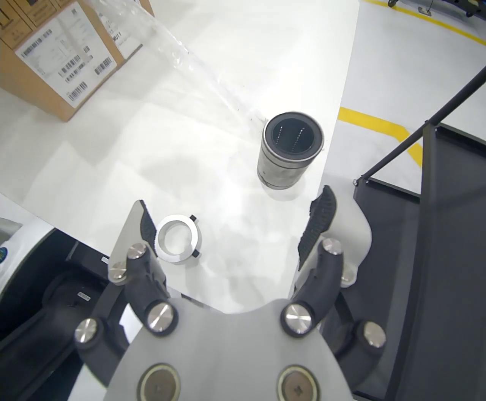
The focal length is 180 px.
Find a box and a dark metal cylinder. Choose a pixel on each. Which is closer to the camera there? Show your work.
Box: at (59, 50), depth: about 20.7 cm
Dark metal cylinder: at (292, 139), depth: about 16.7 cm
Compare the depths: 16.7 < 20.7
Closer to the camera: dark metal cylinder
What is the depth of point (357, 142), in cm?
91.1
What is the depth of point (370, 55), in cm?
112.0
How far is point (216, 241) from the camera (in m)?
0.197
